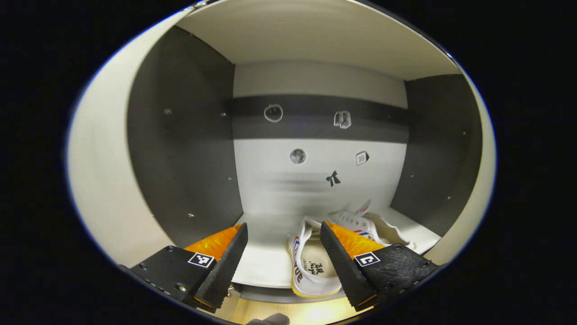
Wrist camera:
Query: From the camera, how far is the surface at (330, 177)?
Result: About 13.6 inches
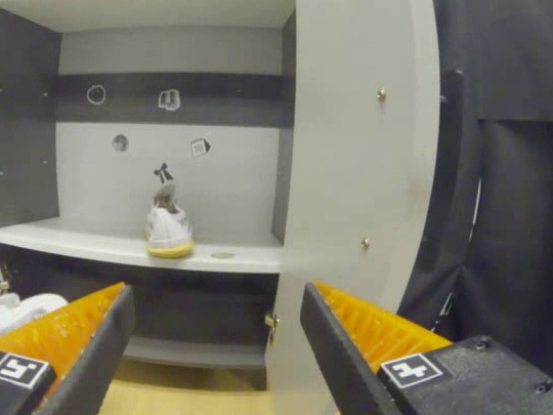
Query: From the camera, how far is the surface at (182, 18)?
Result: About 19.8 inches
